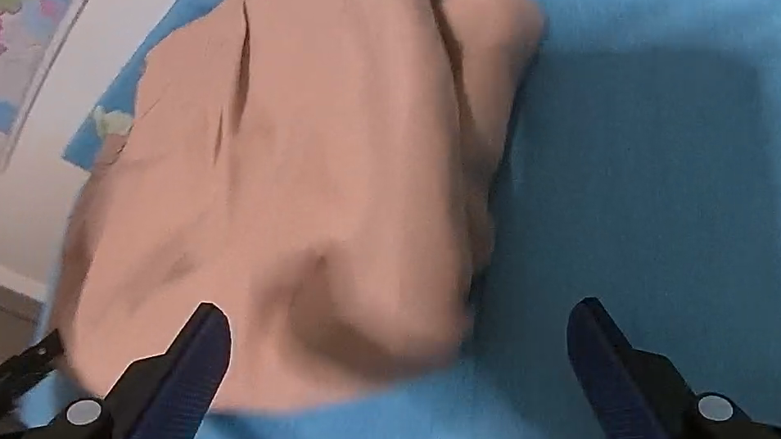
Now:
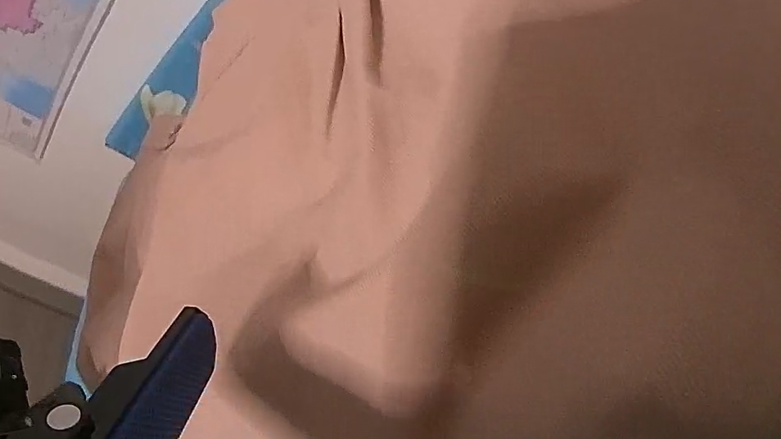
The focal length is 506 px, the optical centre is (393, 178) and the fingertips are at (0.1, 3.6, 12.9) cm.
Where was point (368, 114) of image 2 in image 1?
[228, 156]
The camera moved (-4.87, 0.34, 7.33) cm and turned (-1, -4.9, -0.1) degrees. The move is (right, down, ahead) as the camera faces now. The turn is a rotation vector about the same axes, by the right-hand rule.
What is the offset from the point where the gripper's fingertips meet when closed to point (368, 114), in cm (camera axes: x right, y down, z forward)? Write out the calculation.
Match in image 1: (228, 156)
Lens distortion: too large to triangulate
Depth ~ 14.5 cm
Right of the camera = (x - centre x) * depth / focal length = (368 - 393) * 14.5 / 506 = -0.7 cm
Down from the camera = (y - centre y) * depth / focal length = (114 - 178) * 14.5 / 506 = -1.8 cm
From the fingertips = (right, down, depth) - fingertips = (-0.7, -1.8, 14.5) - (0.1, 3.6, 12.9) = (-0.8, -5.4, 1.6) cm
Would the fingertips close on that exact spot? no
